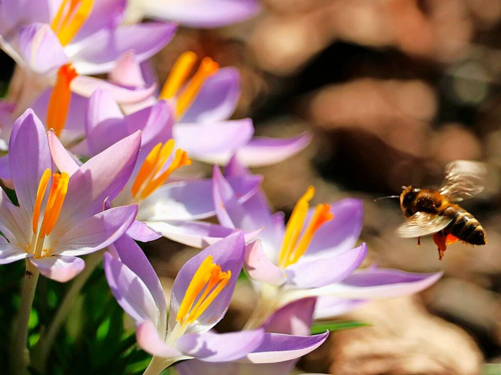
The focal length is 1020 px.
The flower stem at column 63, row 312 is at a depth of 0.169 m.
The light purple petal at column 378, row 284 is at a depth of 0.177 m.
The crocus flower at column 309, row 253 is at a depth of 0.189 m.
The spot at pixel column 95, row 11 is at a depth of 0.183 m.
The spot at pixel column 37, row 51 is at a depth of 0.170 m.
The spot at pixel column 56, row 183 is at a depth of 0.154 m.
